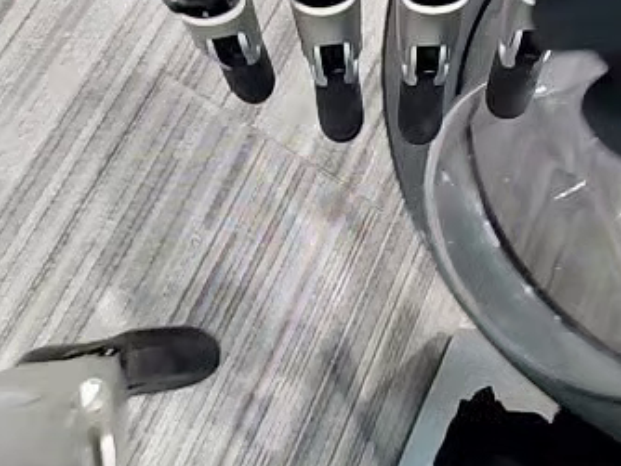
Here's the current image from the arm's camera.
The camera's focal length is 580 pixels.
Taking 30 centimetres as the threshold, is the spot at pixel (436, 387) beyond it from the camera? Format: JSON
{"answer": true}
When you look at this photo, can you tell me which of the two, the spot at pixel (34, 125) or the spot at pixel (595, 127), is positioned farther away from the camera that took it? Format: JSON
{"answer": "spot at pixel (34, 125)"}
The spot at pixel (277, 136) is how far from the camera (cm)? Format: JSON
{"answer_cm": 72.2}
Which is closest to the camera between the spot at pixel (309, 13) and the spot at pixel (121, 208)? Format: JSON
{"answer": "spot at pixel (309, 13)"}
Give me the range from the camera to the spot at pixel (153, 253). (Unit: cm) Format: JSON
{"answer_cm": 65.5}
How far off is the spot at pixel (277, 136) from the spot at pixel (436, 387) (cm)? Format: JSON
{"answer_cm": 36.8}
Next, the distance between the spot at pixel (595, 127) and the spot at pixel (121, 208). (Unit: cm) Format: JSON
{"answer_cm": 62.5}
